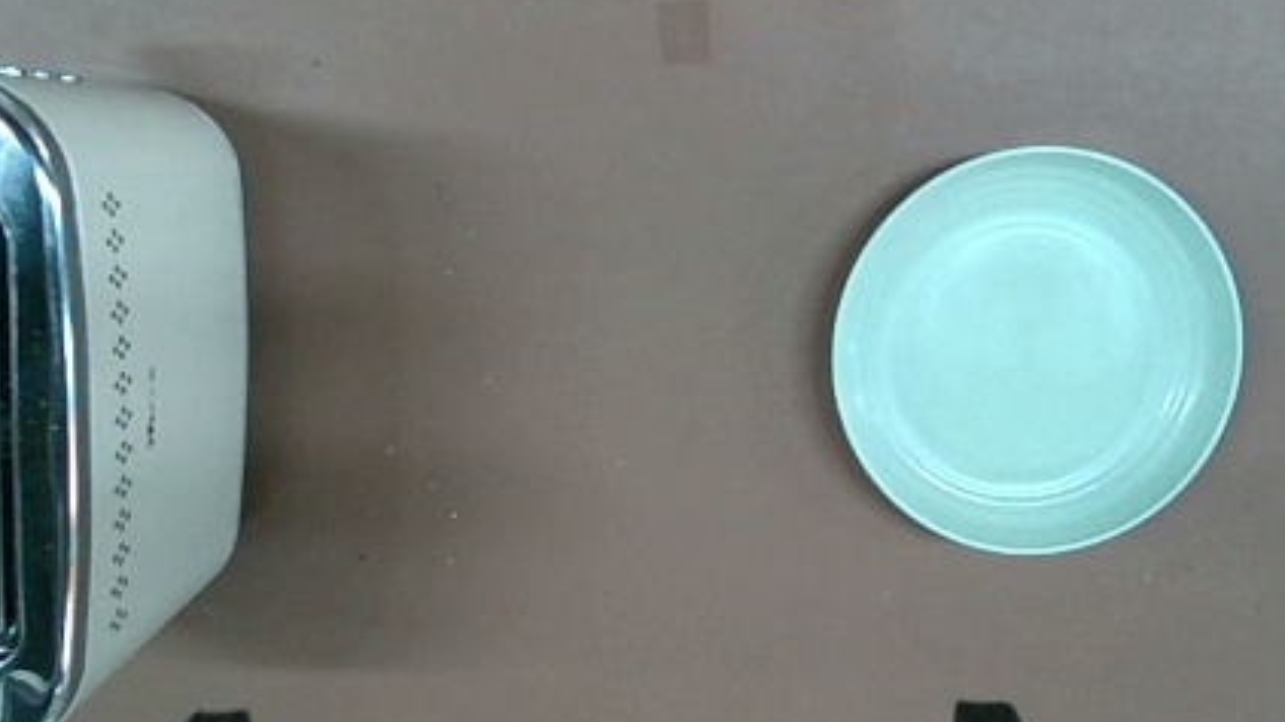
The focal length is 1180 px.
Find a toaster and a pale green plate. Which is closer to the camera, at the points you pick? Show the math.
Toaster: pixel (153, 367), depth ≈ 45.8 cm
Pale green plate: pixel (1036, 348), depth ≈ 58.2 cm
Compare the depths: 45.8 < 58.2
Answer: toaster
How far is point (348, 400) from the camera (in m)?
0.587
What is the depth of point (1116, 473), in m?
0.586
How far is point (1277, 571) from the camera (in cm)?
60.5
